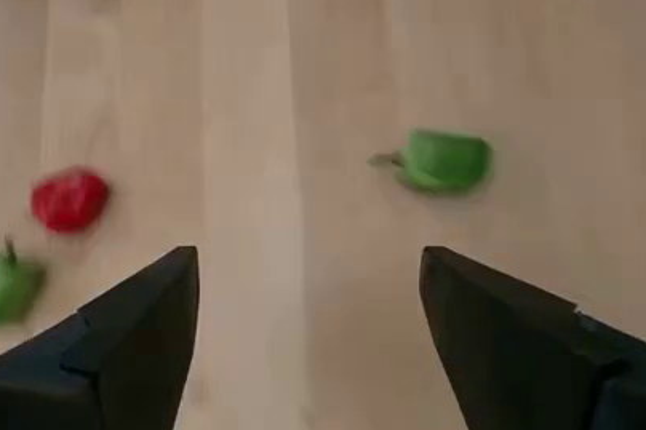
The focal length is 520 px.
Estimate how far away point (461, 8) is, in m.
0.24
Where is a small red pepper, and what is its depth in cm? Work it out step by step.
Pixel: (69, 192)
Edge pixels: (43, 224), (94, 173)
Span in the image = sqrt((94 - 43)^2 + (224 - 173)^2) = 72 px
Actual span ≈ 3.5 cm
Depth = focal length * actual span / span in the image = 520 * 3.5 / 72 = 25.3 cm
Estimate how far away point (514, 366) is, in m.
0.07
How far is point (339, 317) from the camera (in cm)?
22.8
